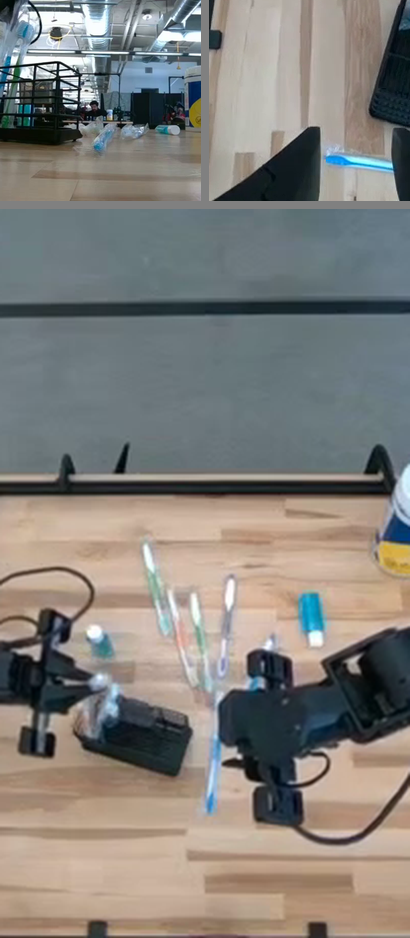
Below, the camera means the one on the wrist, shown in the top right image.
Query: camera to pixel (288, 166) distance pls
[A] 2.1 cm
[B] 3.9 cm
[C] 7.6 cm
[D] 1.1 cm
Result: [C]
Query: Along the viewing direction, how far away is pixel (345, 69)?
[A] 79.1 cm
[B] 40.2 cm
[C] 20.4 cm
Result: [B]
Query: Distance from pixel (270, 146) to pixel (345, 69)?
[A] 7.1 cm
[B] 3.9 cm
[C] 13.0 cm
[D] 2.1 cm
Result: [C]
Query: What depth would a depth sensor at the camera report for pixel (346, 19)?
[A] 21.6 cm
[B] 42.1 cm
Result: [B]
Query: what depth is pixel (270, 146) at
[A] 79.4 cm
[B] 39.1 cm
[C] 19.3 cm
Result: [B]
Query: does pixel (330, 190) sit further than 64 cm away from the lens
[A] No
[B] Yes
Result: [A]
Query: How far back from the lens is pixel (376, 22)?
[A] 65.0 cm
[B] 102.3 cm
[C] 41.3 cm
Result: [C]
